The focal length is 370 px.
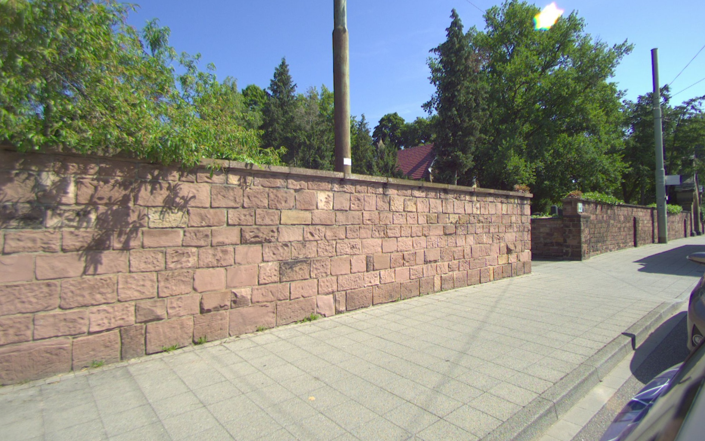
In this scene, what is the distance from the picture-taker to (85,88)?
3.33 meters

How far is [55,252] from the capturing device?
316 cm

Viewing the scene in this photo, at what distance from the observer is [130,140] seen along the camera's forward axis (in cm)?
338

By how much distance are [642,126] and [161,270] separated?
39.9m

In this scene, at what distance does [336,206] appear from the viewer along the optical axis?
5257mm

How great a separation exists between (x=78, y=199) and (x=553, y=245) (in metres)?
14.4

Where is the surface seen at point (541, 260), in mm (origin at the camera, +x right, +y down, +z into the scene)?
(6373, 1286, 12623)

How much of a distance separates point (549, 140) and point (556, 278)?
25744 mm

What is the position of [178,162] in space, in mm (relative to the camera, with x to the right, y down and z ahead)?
(-1797, -576, 3785)

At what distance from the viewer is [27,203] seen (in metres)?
3.04

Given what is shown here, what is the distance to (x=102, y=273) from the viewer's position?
339 cm

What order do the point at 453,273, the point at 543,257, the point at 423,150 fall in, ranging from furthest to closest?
the point at 423,150
the point at 543,257
the point at 453,273

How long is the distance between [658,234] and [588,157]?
803 cm

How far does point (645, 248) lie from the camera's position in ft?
53.7

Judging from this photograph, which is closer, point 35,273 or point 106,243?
point 35,273

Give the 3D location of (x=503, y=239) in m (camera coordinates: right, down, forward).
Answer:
(3.44, 0.41, 8.48)

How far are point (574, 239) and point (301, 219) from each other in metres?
11.5

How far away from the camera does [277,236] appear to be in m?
4.60

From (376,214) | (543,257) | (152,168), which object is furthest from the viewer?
(543,257)

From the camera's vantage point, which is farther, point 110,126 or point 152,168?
point 152,168

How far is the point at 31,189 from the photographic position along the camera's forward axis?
3053 mm

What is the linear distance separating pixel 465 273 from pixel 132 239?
5886 millimetres

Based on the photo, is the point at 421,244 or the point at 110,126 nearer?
the point at 110,126
